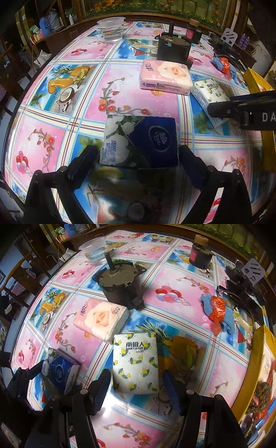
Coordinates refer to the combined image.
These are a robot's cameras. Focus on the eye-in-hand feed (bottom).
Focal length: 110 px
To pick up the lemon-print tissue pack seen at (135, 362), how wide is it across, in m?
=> 0.053
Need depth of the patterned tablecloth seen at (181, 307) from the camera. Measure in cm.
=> 15.9
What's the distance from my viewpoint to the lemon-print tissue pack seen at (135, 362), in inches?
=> 4.6
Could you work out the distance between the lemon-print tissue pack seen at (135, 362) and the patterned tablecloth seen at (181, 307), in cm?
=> 11.9
